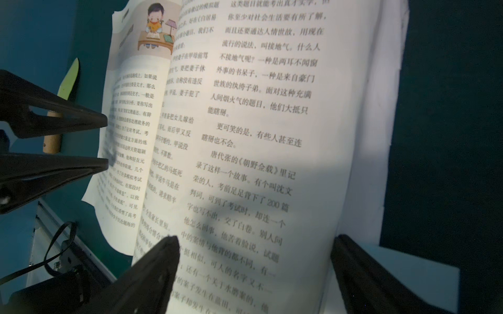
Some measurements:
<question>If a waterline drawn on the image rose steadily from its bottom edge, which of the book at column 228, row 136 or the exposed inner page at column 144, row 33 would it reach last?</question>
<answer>the exposed inner page</answer>
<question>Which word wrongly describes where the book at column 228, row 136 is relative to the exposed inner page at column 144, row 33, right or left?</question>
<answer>left</answer>
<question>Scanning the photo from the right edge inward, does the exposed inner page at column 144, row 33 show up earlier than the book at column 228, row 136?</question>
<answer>no</answer>
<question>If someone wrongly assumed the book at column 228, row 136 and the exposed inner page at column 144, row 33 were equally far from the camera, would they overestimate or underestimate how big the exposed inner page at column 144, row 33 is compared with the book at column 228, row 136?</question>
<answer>underestimate</answer>
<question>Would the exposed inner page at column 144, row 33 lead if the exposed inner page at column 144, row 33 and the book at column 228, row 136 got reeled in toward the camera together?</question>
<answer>no</answer>
